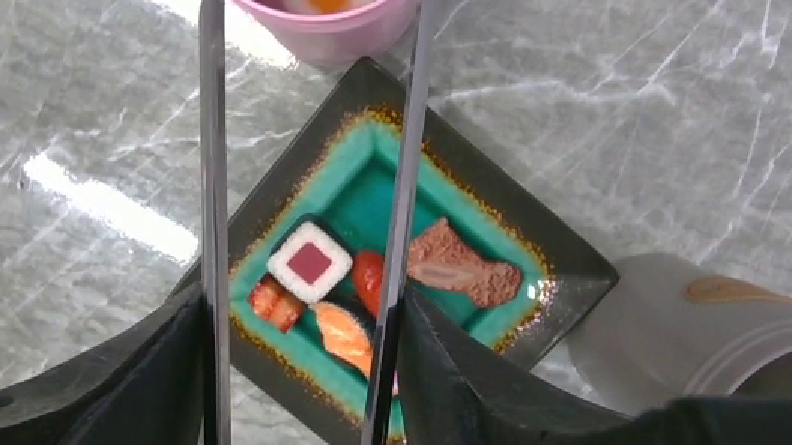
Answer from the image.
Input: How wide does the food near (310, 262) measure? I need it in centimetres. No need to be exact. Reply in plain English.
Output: The food near (310, 262) measures 4 cm across.
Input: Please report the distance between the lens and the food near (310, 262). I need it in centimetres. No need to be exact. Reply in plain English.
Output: The distance between the lens and the food near (310, 262) is 36 cm.
